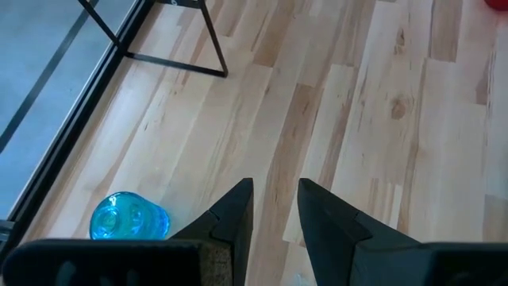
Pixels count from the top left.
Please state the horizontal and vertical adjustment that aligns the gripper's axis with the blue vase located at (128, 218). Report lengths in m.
Move the gripper 0.151m left and 0.116m down.
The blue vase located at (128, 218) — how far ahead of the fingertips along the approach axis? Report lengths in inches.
About 5.5in along the axis.
